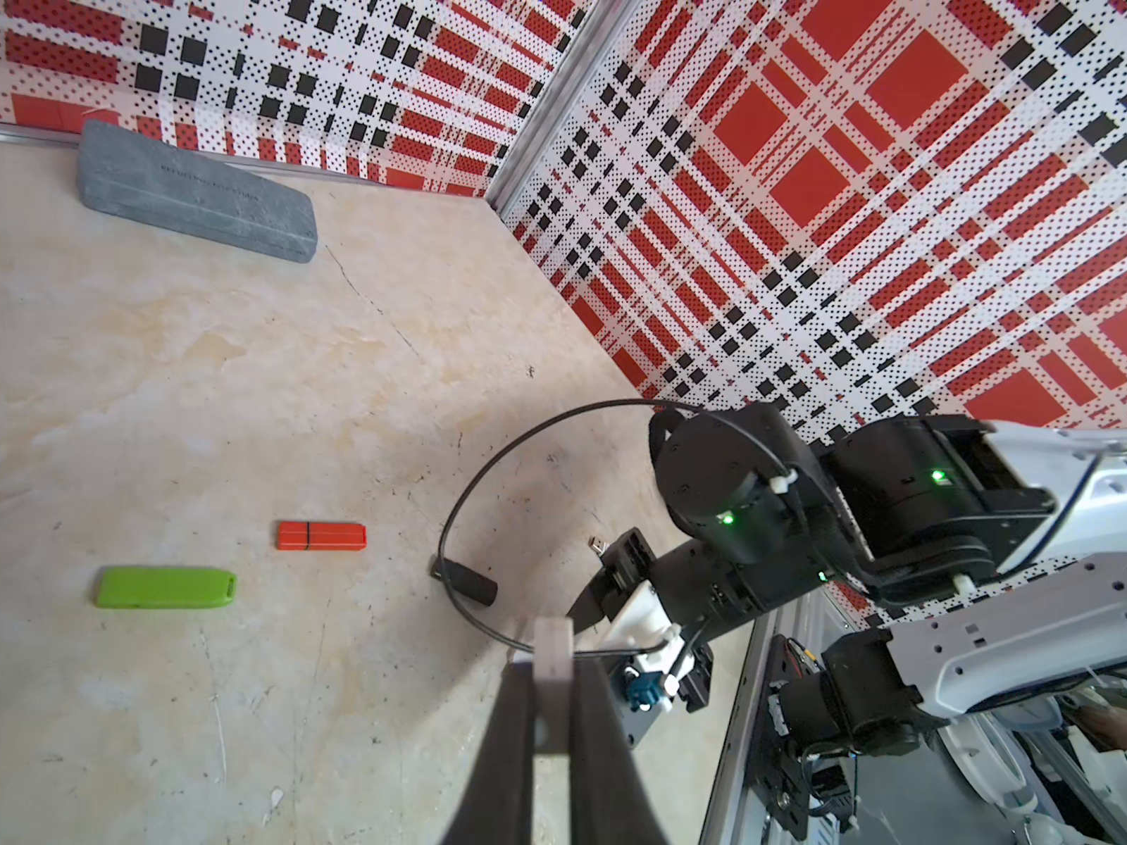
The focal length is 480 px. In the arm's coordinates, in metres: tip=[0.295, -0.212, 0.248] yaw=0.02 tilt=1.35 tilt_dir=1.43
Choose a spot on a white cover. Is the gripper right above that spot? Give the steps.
White cover: pixel (551, 641)
Where the gripper would land: (550, 686)
Error right in the image ≈ -0.002 m
Error up in the image ≈ 0.007 m
Image right, in the arm's axes = (cos(yaw), sin(yaw)) = (cos(0.02), sin(0.02)) = (1.000, 0.020)
Image up, in the arm's axes = (-sin(yaw), cos(yaw)) = (-0.020, 1.000)
Move = error right * image right + error up * image up = -0.002 * (1.000, 0.020) + 0.007 * (-0.020, 1.000) = (-0.002, 0.007) m
Target = tip + move = (0.295, -0.212) + (-0.002, 0.007) = (0.293, -0.205) m
Distance to move = sqrt((-0.002)^2 + 0.007^2) = 0.007 m
Lined up (within 0.02 m)? 0.007 < 0.02, so yes
